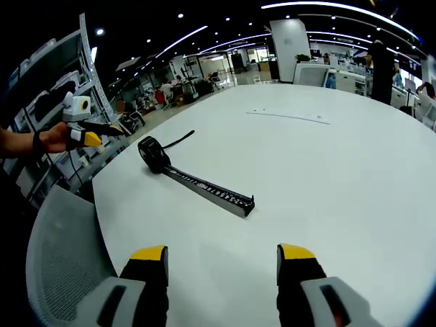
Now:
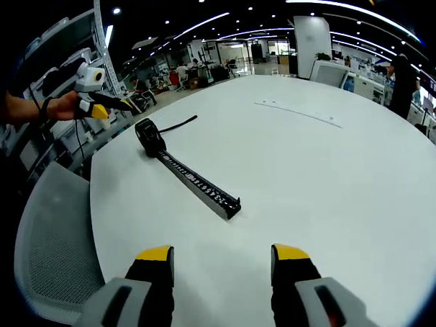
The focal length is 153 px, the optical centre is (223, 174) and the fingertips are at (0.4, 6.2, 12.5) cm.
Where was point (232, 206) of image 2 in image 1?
[247, 204]
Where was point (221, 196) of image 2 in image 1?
[235, 197]
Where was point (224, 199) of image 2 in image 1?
[238, 200]
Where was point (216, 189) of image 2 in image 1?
[229, 192]
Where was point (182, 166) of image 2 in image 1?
[191, 177]
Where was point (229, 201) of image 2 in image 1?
[244, 200]
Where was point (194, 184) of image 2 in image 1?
[208, 191]
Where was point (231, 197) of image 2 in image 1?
[245, 197]
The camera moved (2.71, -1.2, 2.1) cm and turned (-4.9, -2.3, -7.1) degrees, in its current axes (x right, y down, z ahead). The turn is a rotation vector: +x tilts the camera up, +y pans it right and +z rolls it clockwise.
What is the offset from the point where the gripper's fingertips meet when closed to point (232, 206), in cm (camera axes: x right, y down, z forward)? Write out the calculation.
Same point in image 1: (247, 204)
Lens distortion: small
Corrected for the turn = (247, 204) rotated by (4.9, 2.3, 7.1) degrees = (250, 194)
Shift in x = 250 - 232 = 18 px
Pixels from centre = 250 - 223 = 27 px
Depth = (focal length × move right - pixels from centre × move ahead) / shift = (153 × 2.71 - 27 × 2.1) / 18 = (414.63 - 56.7) / 18 = 357.93 / 18 = 19.9 cm
Right of the camera = (x - centre x) × depth / focal length = (232 - 223) × 19.9 / 153 = 1.2 cm
Down from the camera = (y - centre y) × depth / focal length = (206 - 174) × 19.9 / 153 = 4.2 cm
From the fingertips = (right, down, depth) - fingertips = (1.2, 4.2, 19.9) - (0.4, 6.2, 12.5) = (0.8, -2.0, 7.4) cm
Between the fingers? no
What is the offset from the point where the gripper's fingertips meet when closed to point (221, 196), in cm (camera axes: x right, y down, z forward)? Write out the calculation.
Same point in image 1: (235, 197)
Lens distortion: small
Corrected for the turn = (235, 197) rotated by (4.9, 2.3, 7.1) degrees = (239, 186)
Shift in x = 239 - 221 = 18 px
Pixels from centre = 239 - 223 = 16 px
Depth = (focal length × move right - pixels from centre × move ahead) / shift = (153 × 2.71 - 16 × 2.1) / 18 = (414.63 - 33.6) / 18 = 381.03 / 18 = 21.2 cm
Right of the camera = (x - centre x) × depth / focal length = (221 - 223) × 21.2 / 153 = -0.3 cm
Down from the camera = (y - centre y) × depth / focal length = (196 - 174) × 21.2 / 153 = 3.0 cm
From the fingertips = (right, down, depth) - fingertips = (-0.3, 3.0, 21.2) - (0.4, 6.2, 12.5) = (-0.7, -3.2, 8.7) cm
Between the fingers? no
